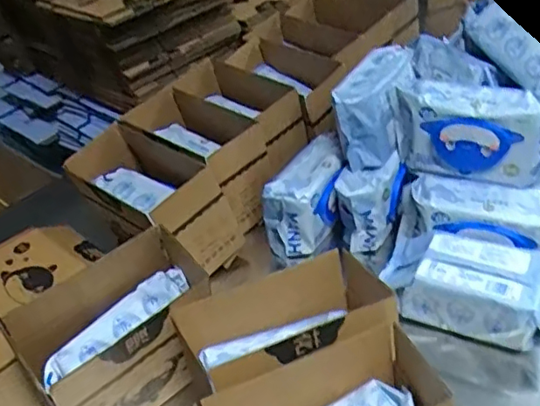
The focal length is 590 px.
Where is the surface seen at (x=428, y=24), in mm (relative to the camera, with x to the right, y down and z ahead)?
(426, -480, 1579)

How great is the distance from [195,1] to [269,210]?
56.5 cm

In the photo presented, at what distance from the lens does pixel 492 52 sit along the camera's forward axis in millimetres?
871

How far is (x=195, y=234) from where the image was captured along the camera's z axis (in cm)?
77.0

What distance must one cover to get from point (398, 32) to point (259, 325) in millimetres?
714

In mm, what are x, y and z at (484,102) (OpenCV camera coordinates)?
(271, -126, 740)

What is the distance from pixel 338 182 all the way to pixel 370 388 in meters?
0.342

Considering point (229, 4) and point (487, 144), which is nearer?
point (487, 144)

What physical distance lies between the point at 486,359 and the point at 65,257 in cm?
53.9

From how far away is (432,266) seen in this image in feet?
2.294

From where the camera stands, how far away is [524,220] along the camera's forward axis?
2.383ft

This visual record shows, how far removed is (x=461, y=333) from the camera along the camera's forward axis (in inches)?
27.57

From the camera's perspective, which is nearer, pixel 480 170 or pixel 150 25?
pixel 480 170

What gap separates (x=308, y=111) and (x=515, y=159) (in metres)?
0.314

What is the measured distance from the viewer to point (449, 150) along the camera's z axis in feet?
2.515

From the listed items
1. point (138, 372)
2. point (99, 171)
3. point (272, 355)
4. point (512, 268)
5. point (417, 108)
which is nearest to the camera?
point (272, 355)

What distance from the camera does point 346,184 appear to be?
80.8 cm

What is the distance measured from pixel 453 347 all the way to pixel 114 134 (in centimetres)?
52.7

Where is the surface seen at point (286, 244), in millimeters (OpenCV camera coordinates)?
(23, 59, 838)

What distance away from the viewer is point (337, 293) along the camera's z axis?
631 millimetres

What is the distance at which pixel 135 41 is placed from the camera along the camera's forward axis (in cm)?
109.0

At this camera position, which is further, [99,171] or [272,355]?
[99,171]

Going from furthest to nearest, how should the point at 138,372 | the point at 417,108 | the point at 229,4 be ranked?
the point at 229,4 → the point at 417,108 → the point at 138,372
